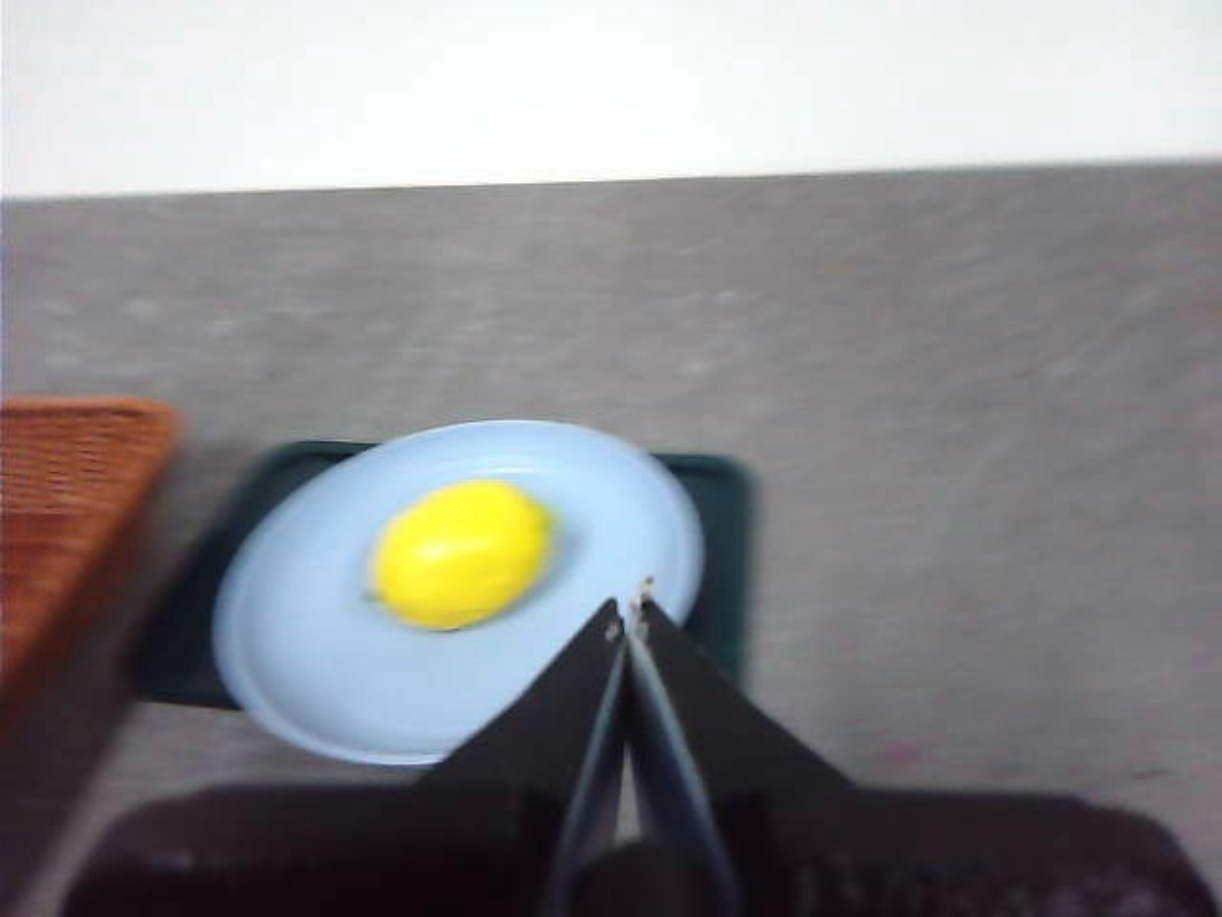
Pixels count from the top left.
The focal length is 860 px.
[request] Distance of the lemon @ (461, 551) from the lens?
A: 8.9 in B: 13.6 in
[reply] B
[request] Does a 4 in opening suffice to grasp the lemon @ (461, 551) across its width?
A: Yes B: No
[reply] A
[request] How far from the camera would you say the plate @ (308, 652) is?
A: 14.3 in B: 4.3 in C: 9.6 in D: 6.5 in
[reply] A
